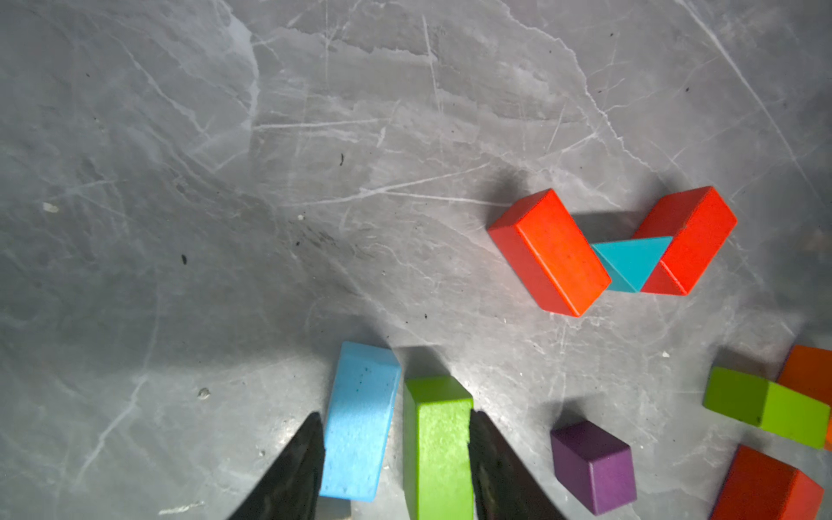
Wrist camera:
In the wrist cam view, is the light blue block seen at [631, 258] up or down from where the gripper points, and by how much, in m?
0.017 m up.
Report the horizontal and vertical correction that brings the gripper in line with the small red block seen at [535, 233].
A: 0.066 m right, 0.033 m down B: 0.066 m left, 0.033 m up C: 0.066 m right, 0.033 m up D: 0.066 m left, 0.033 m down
C: 0.066 m right, 0.033 m up
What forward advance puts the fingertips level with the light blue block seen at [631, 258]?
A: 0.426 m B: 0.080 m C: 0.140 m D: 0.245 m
B: 0.080 m
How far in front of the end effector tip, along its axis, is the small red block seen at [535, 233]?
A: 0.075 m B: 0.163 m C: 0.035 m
A: 0.075 m
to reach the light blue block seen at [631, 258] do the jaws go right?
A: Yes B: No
A: Yes
